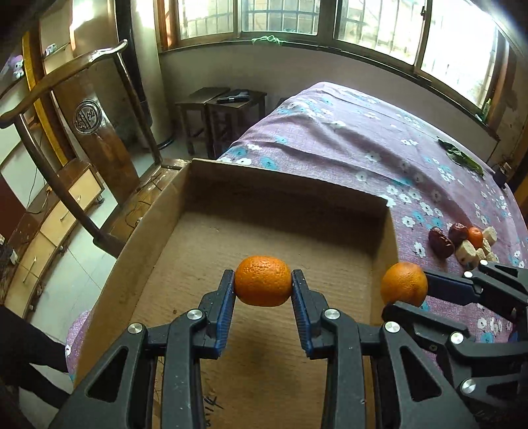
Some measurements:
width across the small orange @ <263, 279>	32 mm
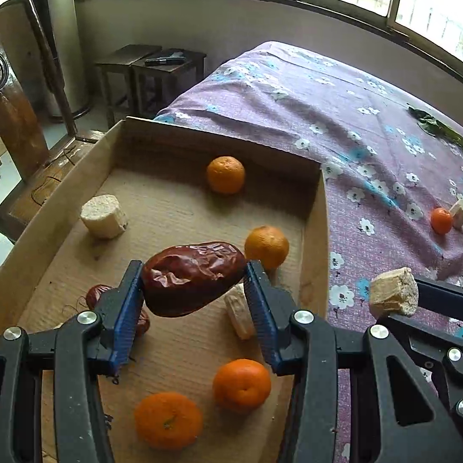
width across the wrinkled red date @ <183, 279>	27 mm
